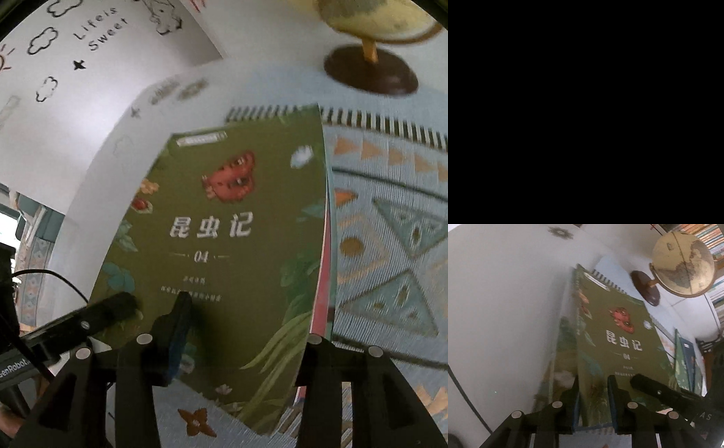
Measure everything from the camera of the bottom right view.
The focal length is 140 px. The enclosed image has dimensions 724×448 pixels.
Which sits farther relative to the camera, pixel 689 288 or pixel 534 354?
pixel 689 288

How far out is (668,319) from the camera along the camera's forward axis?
1.352 feet

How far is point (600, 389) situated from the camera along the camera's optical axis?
11.9 cm

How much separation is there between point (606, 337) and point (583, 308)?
4.6 centimetres

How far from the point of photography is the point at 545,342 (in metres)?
0.165

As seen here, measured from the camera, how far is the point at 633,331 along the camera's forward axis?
0.198 metres

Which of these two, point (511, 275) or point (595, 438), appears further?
point (511, 275)

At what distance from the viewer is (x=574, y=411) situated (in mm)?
74

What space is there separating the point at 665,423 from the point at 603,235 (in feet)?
1.636

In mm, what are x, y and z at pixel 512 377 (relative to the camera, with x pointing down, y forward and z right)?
(44, 128, -82)

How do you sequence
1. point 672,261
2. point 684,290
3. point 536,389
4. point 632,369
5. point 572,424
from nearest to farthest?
point 572,424
point 536,389
point 632,369
point 672,261
point 684,290

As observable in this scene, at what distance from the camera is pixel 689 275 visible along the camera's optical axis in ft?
0.714

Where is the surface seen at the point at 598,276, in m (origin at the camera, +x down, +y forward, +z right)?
(-0.131, 0.275, 0.026)

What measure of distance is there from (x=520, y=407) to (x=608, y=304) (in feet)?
0.602

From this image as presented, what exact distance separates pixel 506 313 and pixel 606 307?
138 millimetres

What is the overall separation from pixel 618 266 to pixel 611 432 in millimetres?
399

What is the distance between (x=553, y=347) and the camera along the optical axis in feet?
0.548

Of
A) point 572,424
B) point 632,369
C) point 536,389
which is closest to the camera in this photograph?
point 572,424

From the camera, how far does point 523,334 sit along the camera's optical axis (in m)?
0.153

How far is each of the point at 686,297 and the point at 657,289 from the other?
0.373 feet

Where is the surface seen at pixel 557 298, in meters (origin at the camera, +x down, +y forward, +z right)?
(-0.057, 0.199, -0.044)

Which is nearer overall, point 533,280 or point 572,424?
point 572,424

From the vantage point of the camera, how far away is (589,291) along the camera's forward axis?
18.8 cm
